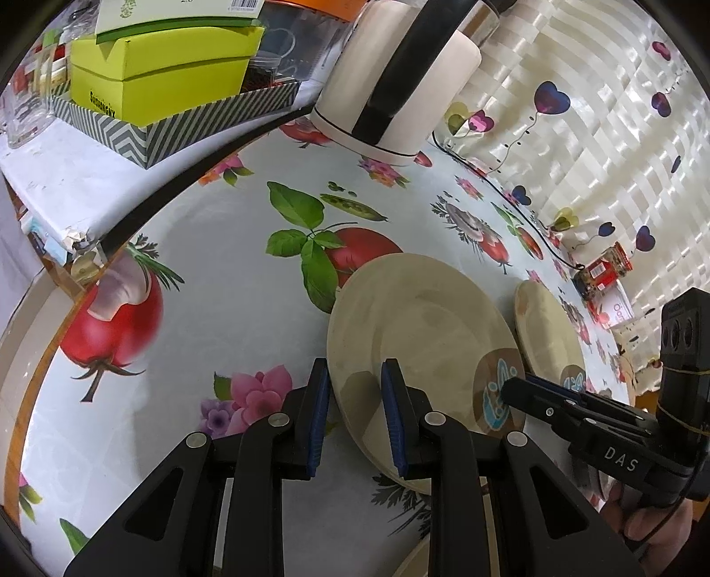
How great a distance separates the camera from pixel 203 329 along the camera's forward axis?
115 mm

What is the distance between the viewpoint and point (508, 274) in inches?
10.61

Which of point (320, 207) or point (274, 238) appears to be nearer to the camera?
point (274, 238)

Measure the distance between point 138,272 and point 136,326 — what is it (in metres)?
0.03

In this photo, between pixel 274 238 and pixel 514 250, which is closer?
pixel 274 238

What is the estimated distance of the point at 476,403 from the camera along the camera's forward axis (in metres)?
0.15

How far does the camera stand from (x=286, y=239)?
0.531 feet

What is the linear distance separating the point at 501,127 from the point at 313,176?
0.39m

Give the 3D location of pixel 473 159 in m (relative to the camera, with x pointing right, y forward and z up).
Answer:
(0.230, 0.437, 0.266)

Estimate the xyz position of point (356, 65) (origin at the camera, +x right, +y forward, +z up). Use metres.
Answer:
(0.004, 0.197, 0.231)

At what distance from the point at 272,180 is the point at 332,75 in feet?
0.55

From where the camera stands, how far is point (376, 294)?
149 millimetres

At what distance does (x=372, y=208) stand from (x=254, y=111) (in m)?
0.17

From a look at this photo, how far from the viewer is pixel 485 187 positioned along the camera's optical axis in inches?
16.31

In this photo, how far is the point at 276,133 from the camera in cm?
22.1

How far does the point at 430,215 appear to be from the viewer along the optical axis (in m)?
0.25

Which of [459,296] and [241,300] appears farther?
[459,296]
